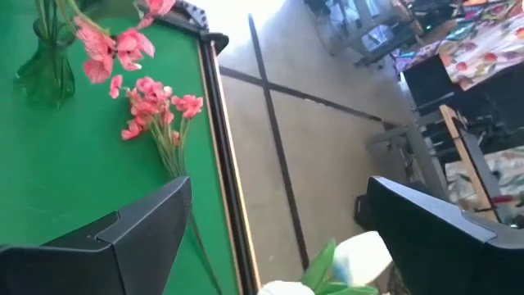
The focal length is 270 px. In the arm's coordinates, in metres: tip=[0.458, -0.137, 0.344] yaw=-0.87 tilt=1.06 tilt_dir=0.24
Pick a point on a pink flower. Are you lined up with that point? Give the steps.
Pink flower: at (117, 80)
Going straight down, the gripper lands at: (101, 265)
Offset right in the picture ≈ -0.059 m (measured in the arm's xy plane; from this camera angle, the point appears right of the landing spot)
Offset up in the picture ≈ 0.242 m
Picture right, in the arm's axes = (cos(yaw), sin(yaw)) = (cos(-0.87), sin(-0.87)) = (0.645, -0.764)
Picture up, in the arm's axes = (-sin(yaw), cos(yaw)) = (0.764, 0.645)
Move = offset right × picture right + offset up × picture up = -0.059 × (0.645, -0.764) + 0.242 × (0.764, 0.645) = (0.147, 0.201) m
Target = tip + move = (0.458, -0.137) + (0.147, 0.201) = (0.605, 0.064) m
Length of the move = √(0.147² + 0.201²) = 0.249 m
Lined up (within 0.02 m)? 0.249 ≥ 0.02, so no
